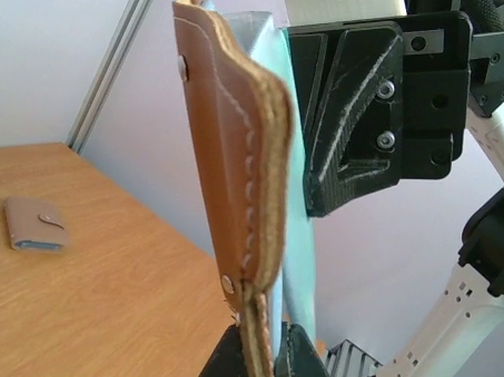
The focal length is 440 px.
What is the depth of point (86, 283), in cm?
62.9
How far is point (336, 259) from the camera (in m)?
0.860
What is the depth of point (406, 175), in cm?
19.6
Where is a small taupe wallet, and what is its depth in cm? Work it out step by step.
Position in the image: (35, 224)
Edges: (6, 223), (63, 223)
Apparent size = 63 - 6 = 57 px
True size ≈ 8.0 cm
Depth = focal length * true size / apparent size = 440 * 8.0 / 57 = 61.8 cm
